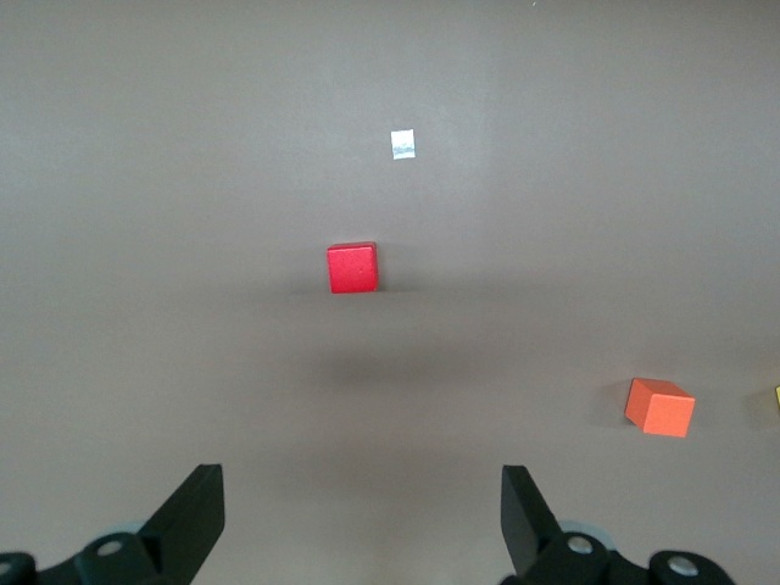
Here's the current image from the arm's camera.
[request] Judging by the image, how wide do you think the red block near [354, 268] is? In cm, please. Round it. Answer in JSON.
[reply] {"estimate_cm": 5}
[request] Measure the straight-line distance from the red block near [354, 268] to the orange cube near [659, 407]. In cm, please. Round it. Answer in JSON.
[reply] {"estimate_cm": 38}
